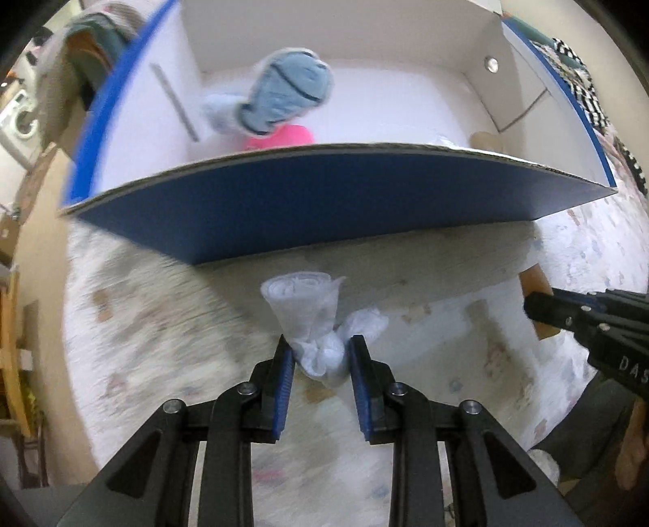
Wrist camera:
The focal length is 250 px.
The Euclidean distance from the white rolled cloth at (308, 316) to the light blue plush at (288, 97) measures 4 inches.
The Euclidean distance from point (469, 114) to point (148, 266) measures 14 inches.
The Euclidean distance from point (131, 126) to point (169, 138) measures 2 inches.
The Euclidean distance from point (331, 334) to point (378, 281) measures 3 inches.
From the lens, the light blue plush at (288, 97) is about 4 inches away.
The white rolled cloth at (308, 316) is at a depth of 4 inches.
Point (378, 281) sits 6 inches from the camera.
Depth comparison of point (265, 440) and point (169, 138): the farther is point (169, 138).
